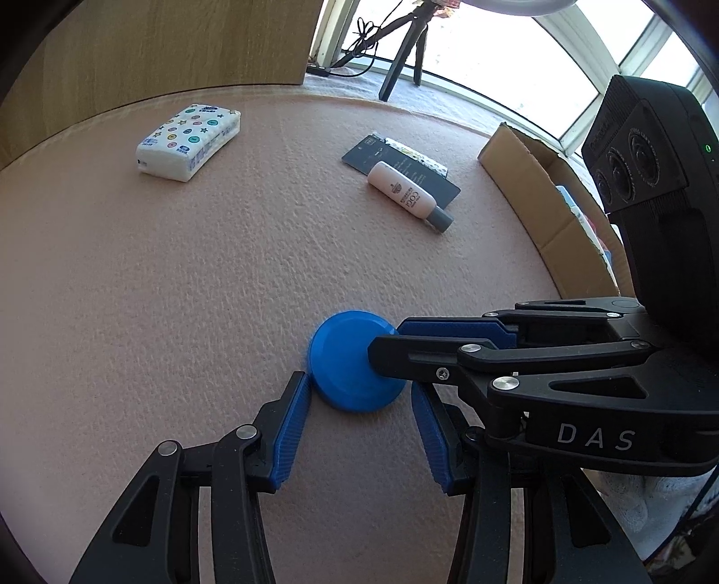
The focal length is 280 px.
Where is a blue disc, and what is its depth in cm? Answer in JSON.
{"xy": [338, 364], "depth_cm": 11.8}
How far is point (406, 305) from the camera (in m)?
0.163
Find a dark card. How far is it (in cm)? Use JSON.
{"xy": [370, 151], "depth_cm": 21.4}
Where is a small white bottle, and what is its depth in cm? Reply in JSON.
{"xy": [388, 179], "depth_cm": 18.8}
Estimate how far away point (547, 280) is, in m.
0.232
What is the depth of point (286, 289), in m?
0.143
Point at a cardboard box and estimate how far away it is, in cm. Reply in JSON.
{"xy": [525, 169], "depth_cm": 23.4}
